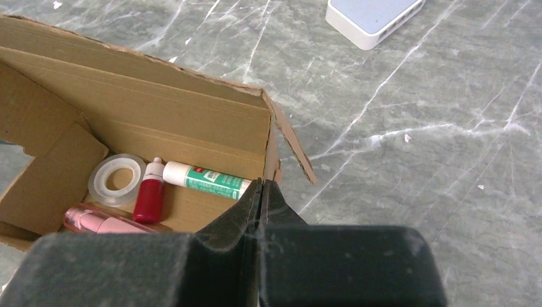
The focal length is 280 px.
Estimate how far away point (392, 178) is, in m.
0.255
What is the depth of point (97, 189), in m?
0.240
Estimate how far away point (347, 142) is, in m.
0.268
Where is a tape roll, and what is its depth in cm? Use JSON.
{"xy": [114, 198], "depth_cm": 23.8}
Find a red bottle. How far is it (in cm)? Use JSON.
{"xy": [147, 210], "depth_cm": 22.8}
